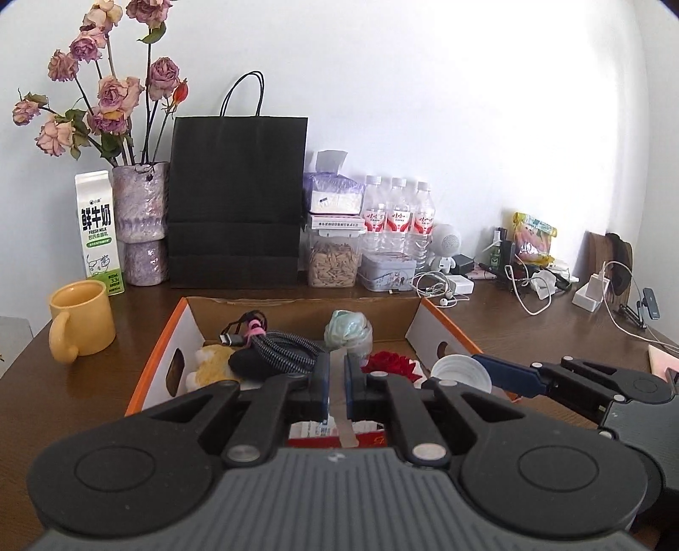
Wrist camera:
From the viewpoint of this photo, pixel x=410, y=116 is 66 cm away.
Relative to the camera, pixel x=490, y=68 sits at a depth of 65 cm.
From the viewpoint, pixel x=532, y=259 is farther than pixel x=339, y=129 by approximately 20 cm.
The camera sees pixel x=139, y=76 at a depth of 48 cm.
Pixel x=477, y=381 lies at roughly 18 cm from the camera.
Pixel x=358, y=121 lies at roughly 64 cm from the camera.
